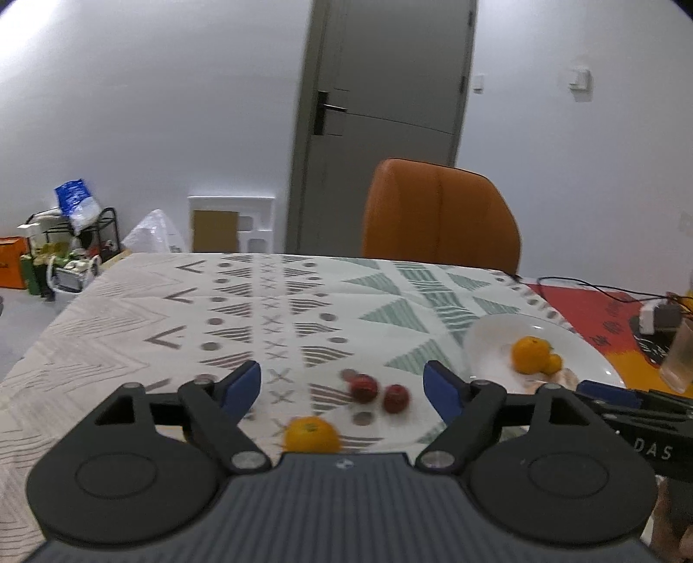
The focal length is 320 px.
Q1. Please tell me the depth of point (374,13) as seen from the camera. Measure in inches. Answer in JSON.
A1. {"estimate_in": 47.3}

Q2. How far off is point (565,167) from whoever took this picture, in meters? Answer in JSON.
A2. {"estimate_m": 0.889}

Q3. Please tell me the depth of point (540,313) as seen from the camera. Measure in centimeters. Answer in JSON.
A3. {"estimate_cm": 42.2}

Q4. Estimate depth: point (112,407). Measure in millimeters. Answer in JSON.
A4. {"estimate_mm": 72}

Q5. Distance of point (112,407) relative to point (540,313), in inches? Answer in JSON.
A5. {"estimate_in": 19.9}

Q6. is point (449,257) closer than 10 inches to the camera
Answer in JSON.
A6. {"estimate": false}

